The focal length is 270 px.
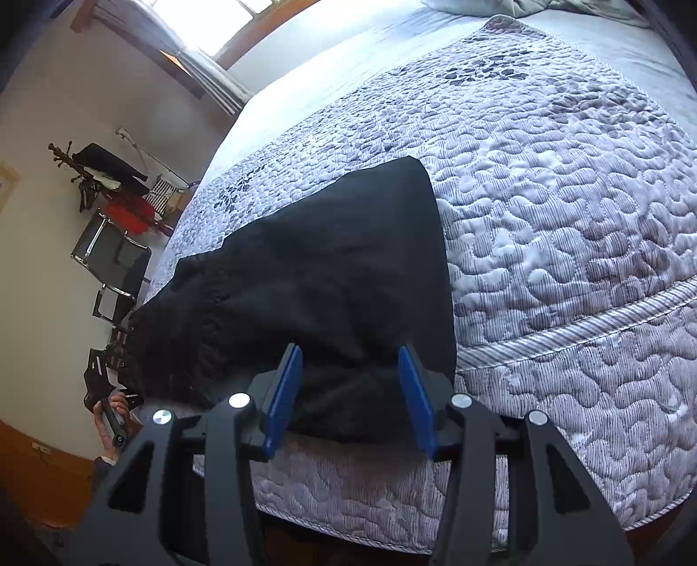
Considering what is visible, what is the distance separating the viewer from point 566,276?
0.440ft

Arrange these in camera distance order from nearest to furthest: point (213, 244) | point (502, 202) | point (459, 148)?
point (502, 202), point (459, 148), point (213, 244)

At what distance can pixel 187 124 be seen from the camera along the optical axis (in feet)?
5.88

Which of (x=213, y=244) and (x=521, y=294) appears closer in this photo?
(x=521, y=294)

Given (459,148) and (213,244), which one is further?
(213,244)

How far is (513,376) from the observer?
14.1cm

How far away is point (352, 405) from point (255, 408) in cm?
8.4

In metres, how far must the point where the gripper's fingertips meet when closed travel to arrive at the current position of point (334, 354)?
0.04

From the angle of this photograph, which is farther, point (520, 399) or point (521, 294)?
point (521, 294)

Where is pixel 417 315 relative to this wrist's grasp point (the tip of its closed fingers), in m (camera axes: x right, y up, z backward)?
(0.039, 0.020, -0.024)

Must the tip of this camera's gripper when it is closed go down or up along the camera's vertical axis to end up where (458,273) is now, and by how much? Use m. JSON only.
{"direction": "up", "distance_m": 0.046}

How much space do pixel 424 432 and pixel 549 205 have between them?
183 millimetres

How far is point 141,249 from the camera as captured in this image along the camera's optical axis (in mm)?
1561

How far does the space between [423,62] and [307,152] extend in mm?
324

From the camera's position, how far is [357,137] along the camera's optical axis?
0.36 meters

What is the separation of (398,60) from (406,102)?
305 mm

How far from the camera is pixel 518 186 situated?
17.3 centimetres

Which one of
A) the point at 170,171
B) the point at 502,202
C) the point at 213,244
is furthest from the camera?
the point at 170,171

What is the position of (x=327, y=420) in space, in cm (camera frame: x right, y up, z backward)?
(-1.4, -8.2, -15.1)

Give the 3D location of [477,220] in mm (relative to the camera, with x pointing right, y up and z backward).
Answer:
(100, 52, -189)

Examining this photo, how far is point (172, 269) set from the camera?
61.5cm

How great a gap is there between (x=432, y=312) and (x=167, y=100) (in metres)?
2.72

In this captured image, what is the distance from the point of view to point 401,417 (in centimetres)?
13.9

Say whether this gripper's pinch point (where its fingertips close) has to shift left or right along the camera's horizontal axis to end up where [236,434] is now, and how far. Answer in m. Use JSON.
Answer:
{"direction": "left", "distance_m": 0.033}

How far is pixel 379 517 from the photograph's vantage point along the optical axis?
13.5 cm

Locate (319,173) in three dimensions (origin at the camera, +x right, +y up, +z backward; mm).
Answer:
(-44, 166, -367)

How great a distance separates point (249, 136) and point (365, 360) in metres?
0.98
